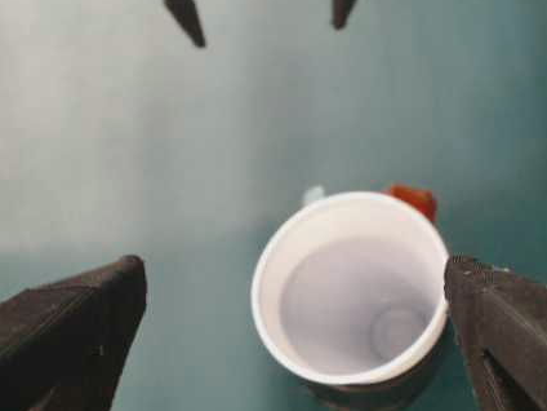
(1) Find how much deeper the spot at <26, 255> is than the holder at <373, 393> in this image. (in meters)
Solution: 0.092
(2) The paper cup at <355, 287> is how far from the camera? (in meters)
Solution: 0.372
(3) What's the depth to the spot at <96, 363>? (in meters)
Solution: 0.107
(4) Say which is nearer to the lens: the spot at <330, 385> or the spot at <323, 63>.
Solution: spot at <330, 385>
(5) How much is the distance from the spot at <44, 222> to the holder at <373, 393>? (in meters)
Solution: 0.208
